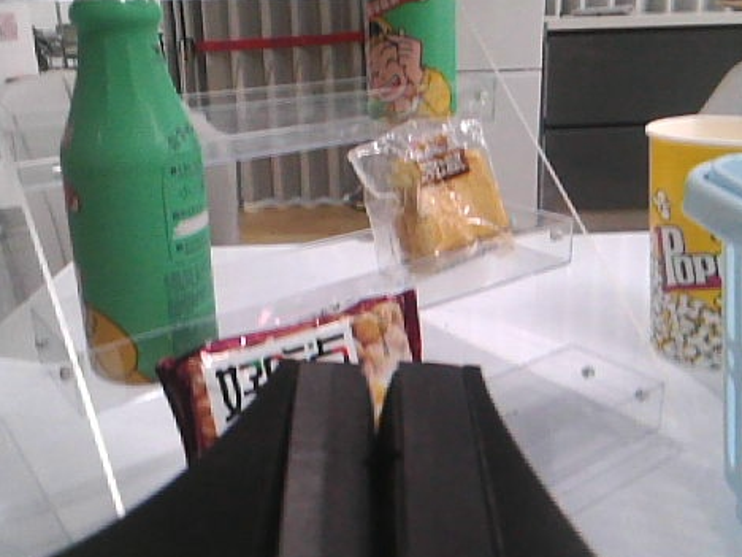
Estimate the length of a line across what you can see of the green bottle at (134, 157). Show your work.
Actual size ≈ 6.3 cm
Edges: (61, 168), (201, 148)
Size in the image = sqrt((201 - 61)^2 + (168 - 148)^2) = 141 px
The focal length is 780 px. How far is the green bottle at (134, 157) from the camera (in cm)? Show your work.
Depth = focal length * actual size / size in the image = 780 * 6.3 / 141 = 34.9 cm
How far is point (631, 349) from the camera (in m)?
0.633
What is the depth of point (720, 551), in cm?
40.1
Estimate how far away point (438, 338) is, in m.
0.671
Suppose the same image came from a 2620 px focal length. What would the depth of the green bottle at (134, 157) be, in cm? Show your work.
Depth = focal length * actual size / size in the image = 2620 * 6.3 / 141 = 117.1 cm
